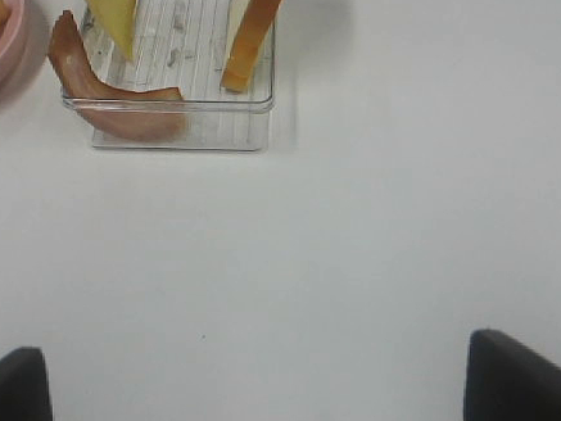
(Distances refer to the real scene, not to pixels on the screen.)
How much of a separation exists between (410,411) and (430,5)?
330 millimetres

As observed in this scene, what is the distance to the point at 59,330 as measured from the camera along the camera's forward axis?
0.353m

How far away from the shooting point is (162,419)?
0.326m

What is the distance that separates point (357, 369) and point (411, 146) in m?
0.163

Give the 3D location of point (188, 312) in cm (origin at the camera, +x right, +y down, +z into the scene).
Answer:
(-5.2, 5.8, 36.1)

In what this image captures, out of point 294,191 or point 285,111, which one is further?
point 285,111

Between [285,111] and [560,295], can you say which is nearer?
[560,295]

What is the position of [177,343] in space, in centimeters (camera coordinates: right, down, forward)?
(-5.7, 7.3, 35.0)

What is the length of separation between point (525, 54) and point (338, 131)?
16.1cm

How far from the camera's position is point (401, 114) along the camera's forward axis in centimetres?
45.3

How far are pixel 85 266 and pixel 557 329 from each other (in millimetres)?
270

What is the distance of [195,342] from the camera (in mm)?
351

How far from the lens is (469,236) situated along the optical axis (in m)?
0.395

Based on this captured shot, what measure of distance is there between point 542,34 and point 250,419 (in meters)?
0.366

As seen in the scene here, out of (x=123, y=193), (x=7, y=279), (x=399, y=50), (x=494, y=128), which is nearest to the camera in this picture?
(x=7, y=279)

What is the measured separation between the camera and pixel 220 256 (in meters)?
0.383

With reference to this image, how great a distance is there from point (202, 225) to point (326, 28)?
20.3cm

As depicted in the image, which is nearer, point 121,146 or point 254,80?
point 121,146

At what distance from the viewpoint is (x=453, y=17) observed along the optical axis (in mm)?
514

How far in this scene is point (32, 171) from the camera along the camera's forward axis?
41.7cm

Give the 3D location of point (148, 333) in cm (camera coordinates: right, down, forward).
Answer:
(-7.4, 6.8, 35.3)

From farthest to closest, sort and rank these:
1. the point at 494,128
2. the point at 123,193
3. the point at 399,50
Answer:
the point at 399,50 > the point at 494,128 > the point at 123,193

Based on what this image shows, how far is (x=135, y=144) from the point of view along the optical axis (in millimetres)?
429
